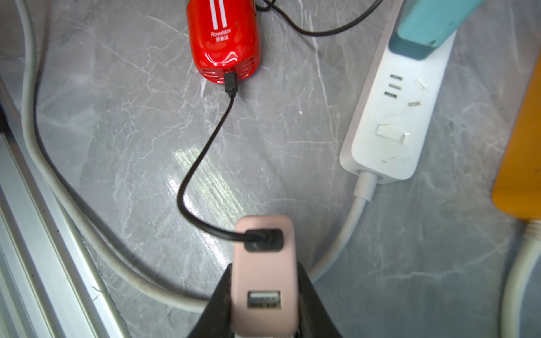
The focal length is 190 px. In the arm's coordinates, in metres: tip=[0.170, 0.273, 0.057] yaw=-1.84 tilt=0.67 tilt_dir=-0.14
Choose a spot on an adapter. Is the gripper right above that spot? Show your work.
Adapter: pixel (257, 264)
Going straight down, the gripper lands at: (265, 273)
Gap right in the picture ≈ -0.002 m
Gap up in the picture ≈ 0.010 m
Picture right, in the arm's axes = (cos(yaw), sin(yaw)) = (cos(-1.84), sin(-1.84)) = (-0.266, -0.964)
Picture up, in the arm's axes = (-sin(yaw), cos(yaw)) = (0.964, -0.266)
Move = gap right * picture right + gap up * picture up = -0.002 * (-0.266, -0.964) + 0.010 * (0.964, -0.266) = (0.010, -0.001) m
Goal = tip + move = (0.170, 0.273) + (0.010, -0.001) = (0.180, 0.272) m
Length of the move = sqrt(0.010^2 + (-0.001)^2) = 0.010 m
Lined up (within 0.02 m)? 0.010 < 0.02, so yes
